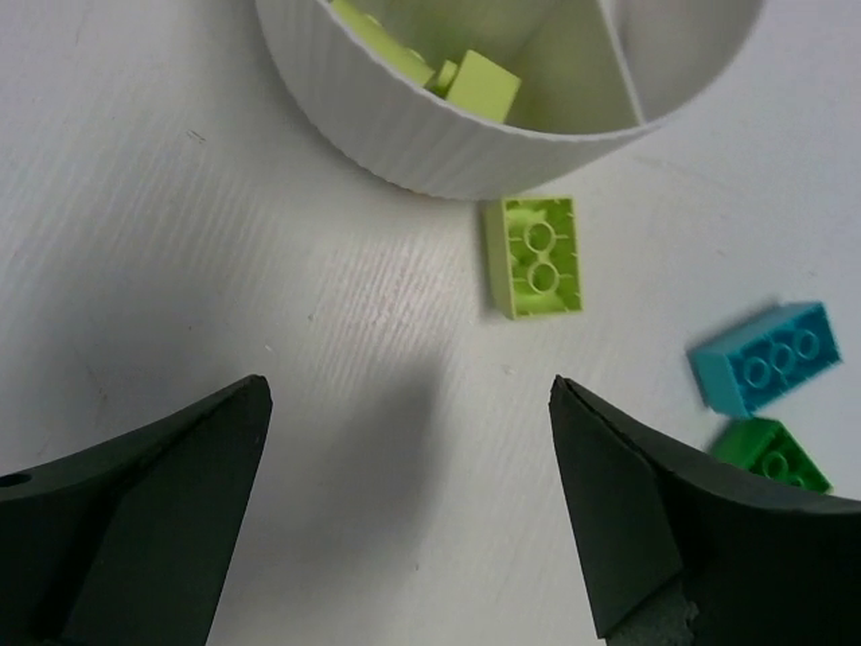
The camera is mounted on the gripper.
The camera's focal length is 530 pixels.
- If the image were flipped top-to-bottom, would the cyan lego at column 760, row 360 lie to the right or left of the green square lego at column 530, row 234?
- right
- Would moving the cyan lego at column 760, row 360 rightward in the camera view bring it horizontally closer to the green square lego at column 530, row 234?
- no
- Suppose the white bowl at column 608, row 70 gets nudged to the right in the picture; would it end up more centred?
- no
